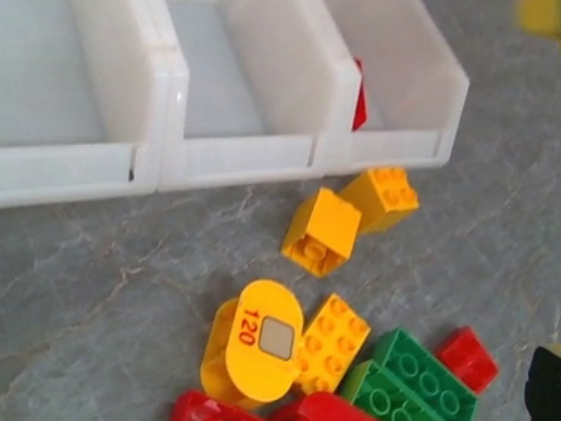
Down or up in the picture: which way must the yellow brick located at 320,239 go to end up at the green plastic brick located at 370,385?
Down
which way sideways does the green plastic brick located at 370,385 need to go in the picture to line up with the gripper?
Left
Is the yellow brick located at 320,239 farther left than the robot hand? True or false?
False
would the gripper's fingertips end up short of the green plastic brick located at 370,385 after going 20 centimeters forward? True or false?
False
